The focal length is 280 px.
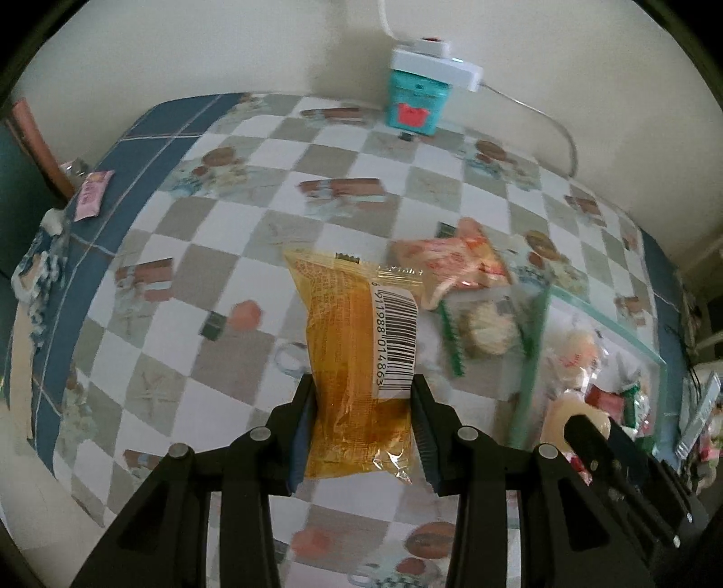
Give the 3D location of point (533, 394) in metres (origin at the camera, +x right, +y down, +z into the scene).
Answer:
(0.144, 0.069, 0.191)

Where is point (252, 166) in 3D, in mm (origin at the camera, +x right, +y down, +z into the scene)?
(-133, -177, 291)

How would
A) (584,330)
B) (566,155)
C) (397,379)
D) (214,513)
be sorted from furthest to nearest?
(566,155) → (584,330) → (214,513) → (397,379)

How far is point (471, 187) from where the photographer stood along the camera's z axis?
30.3cm

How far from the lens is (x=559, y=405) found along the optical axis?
13.9 cm

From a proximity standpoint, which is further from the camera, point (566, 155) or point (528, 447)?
point (566, 155)

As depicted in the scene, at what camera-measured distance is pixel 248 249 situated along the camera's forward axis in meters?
0.250

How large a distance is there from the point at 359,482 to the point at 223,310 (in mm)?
187

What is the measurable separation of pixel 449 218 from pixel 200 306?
0.270 m

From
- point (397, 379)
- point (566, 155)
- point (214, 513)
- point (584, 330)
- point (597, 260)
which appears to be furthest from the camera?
point (566, 155)

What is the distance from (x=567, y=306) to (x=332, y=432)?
0.868ft

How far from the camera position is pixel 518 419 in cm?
19.9

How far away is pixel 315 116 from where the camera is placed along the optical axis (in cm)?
33.7

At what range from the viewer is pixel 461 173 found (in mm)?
312

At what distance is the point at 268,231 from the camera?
259 mm

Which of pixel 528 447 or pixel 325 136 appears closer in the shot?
pixel 528 447

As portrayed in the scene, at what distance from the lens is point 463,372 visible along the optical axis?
0.216 metres

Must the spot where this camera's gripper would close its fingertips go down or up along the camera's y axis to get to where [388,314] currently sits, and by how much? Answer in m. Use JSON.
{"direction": "up", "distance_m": 0.033}

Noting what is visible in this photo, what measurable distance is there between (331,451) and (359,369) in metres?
0.035

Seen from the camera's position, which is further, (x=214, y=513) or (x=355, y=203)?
(x=355, y=203)

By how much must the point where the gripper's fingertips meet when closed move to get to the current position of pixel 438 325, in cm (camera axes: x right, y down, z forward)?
(6.8, -2.1, 10.8)

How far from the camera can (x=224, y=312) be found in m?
0.227

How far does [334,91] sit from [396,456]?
49.7 centimetres

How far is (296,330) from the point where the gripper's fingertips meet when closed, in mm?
112

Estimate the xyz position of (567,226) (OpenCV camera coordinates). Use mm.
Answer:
(297, -121, 304)

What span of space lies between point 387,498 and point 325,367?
0.516ft

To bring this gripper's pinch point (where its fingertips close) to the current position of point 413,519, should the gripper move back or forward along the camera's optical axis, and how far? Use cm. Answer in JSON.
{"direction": "forward", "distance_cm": 4.8}
